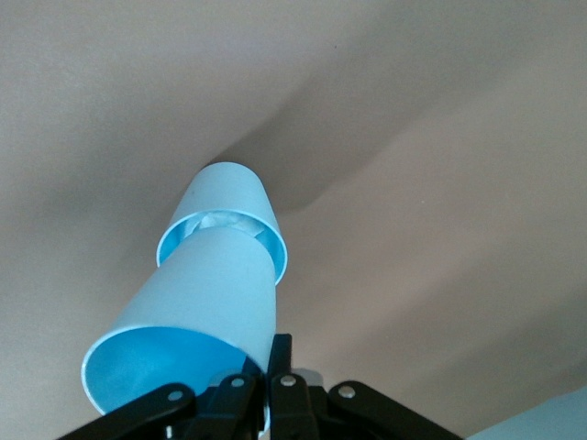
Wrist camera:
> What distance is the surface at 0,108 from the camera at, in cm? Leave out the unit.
22.8
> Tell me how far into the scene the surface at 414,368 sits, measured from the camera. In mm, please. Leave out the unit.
461
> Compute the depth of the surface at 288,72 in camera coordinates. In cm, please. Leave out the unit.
23.5
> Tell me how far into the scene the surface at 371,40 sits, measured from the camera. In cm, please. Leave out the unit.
23.0
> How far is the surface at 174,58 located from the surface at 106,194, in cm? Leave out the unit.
11.7
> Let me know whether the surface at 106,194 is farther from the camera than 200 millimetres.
yes
